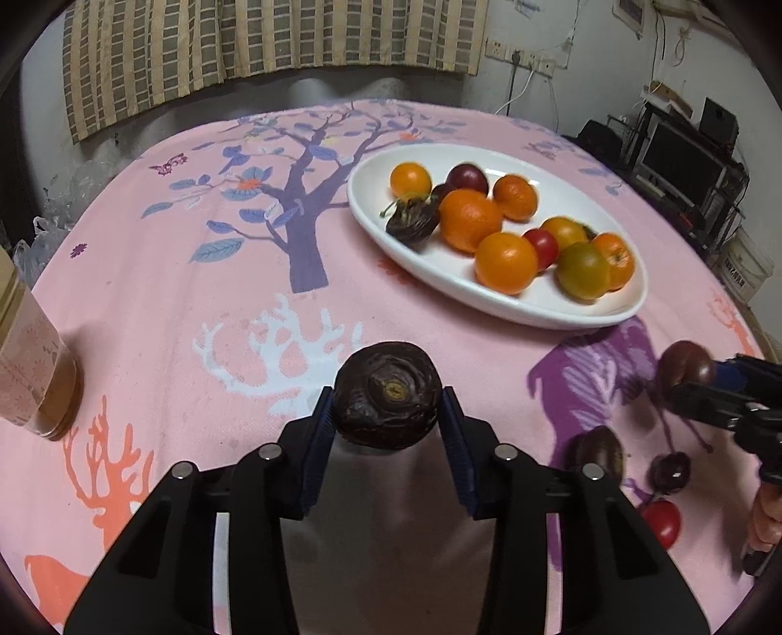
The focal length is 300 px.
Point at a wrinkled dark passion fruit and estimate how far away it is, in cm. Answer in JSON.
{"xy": [386, 387], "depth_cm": 11.1}
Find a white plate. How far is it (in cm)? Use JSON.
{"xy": [373, 175], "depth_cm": 23.3}
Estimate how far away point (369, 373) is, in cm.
11.3
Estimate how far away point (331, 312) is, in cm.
16.9
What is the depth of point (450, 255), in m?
0.199
